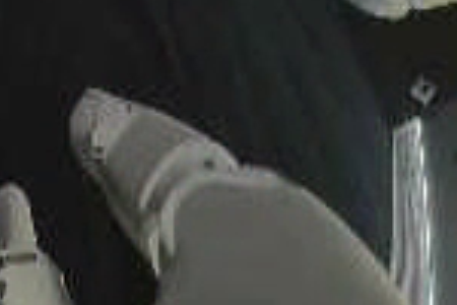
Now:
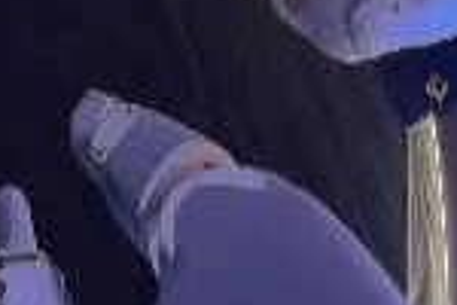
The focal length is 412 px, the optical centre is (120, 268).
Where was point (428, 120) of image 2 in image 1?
[413, 123]
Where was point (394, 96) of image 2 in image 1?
[379, 98]
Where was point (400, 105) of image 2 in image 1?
[386, 107]
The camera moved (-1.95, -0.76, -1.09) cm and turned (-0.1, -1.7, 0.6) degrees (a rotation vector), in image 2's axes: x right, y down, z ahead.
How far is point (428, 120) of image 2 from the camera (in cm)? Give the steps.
Match in image 1: (413, 123)
Lens distortion: too large to triangulate
Estimated depth ≈ 204.9 cm
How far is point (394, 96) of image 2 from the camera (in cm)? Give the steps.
Match in image 1: (379, 98)
Lens distortion: too large to triangulate
Estimated depth ≈ 209.2 cm
